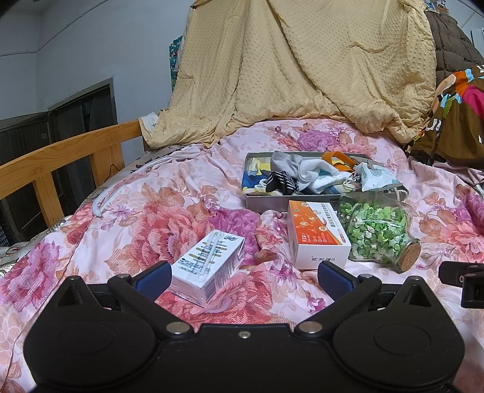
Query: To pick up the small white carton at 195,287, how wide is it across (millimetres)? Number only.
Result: 64
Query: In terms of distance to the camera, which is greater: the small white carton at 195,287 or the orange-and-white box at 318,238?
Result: orange-and-white box
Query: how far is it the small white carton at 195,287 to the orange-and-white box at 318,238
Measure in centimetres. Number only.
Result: 17.8
